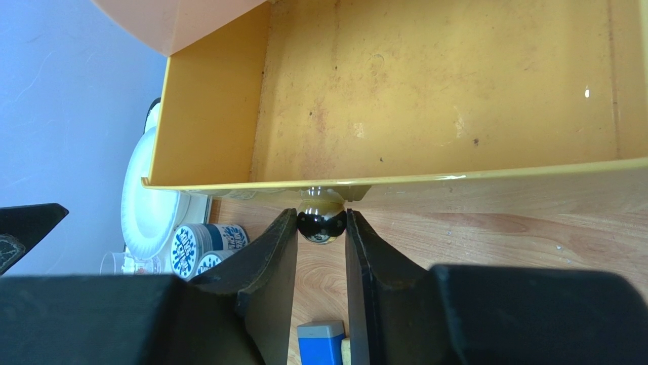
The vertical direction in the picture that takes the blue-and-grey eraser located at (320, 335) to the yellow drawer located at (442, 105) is up.
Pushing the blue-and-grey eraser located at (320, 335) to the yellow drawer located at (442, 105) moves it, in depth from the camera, closer
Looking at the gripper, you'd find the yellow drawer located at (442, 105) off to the right in this shot.
